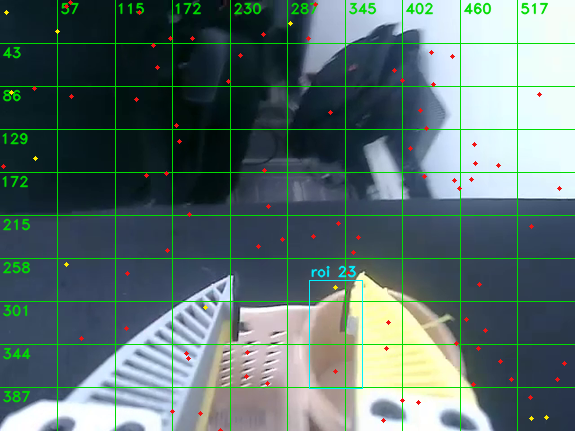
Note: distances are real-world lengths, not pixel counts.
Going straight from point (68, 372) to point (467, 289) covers 446 millimeters.
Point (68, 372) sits 427 millimeters from the camera.
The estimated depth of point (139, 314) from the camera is 469 millimeters.
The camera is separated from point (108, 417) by 72 millimeters.
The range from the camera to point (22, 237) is 557 millimeters.
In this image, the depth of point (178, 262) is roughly 516 millimeters.
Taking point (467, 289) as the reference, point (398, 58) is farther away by 462 millimeters.
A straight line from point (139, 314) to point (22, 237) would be 226 millimeters long.
